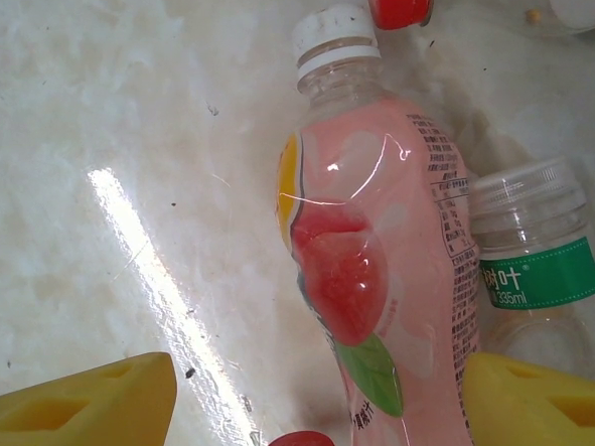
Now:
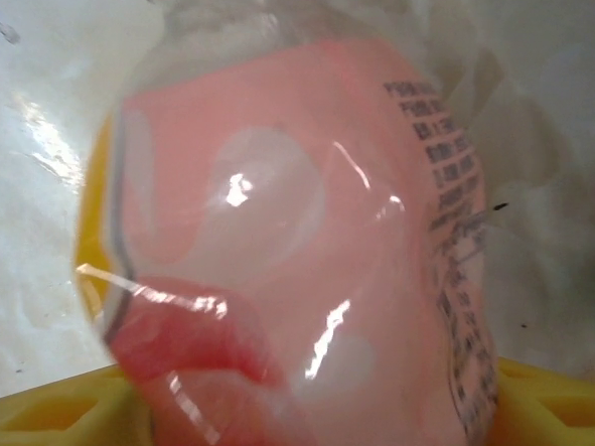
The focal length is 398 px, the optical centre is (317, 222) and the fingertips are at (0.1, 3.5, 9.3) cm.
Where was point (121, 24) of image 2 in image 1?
[275, 104]
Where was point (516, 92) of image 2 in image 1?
[498, 132]
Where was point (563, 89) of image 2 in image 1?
[527, 129]
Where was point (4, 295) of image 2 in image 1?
[190, 259]
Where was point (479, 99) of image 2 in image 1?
[477, 136]
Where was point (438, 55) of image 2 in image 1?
[450, 114]
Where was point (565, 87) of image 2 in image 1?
[529, 128]
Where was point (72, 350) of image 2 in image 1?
[226, 297]
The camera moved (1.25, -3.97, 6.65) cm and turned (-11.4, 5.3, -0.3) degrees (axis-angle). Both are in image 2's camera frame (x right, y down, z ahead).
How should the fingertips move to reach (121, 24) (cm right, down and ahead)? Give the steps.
Match in image 1: (275, 104)
Lens distortion: small
Corrected for the turn = (275, 104) rotated by (11.4, -5.3, 0.3) degrees = (233, 8)
Parallax in x = 233 - 121 = 112 px
Pixels from centre = 233 - 317 = -84 px
Depth = (focal length · move right - pixels from centre · move ahead) / parallax = (398 · 1.25 - (-84) · 6.65) / 112 = (497.5 - (-558.6)) / 112 = 1056.1 / 112 = 9.4 cm
Right of the camera = (x - centre x) · depth / focal length = (121 - 317) · 9.4 / 398 = -4.6 cm
Down from the camera = (y - centre y) · depth / focal length = (24 - 222) · 9.4 / 398 = -4.7 cm
Offset = (right, down, depth) - fingertips = (-4.6, -4.7, 9.4) - (0.1, 3.5, 9.3) = (-4.7, -8.2, 0.1) cm
Between the fingers? no
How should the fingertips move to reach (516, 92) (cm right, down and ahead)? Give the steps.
Match in image 1: (498, 132)
Lens distortion: small
Corrected for the turn = (498, 132) rotated by (11.4, -5.3, 0.3) degrees = (466, 50)
Parallax in x = 466 - 516 = -50 px
Pixels from centre = 466 - 317 = 149 px
Depth = (focal length · move right - pixels from centre · move ahead) / parallax = (398 · 1.25 - 149 · 6.65) / (-50) = (497.5 - 990.85) / (-50) = -493.35 / (-50) = 9.9 cm
Right of the camera = (x - centre x) · depth / focal length = (516 - 317) · 9.9 / 398 = 5.0 cm
Down from the camera = (y - centre y) · depth / focal length = (92 - 222) · 9.9 / 398 = -3.2 cm
Offset = (right, down, depth) - fingertips = (5.0, -3.2, 9.9) - (0.1, 3.5, 9.3) = (4.9, -6.7, 0.6) cm
Between the fingers? no
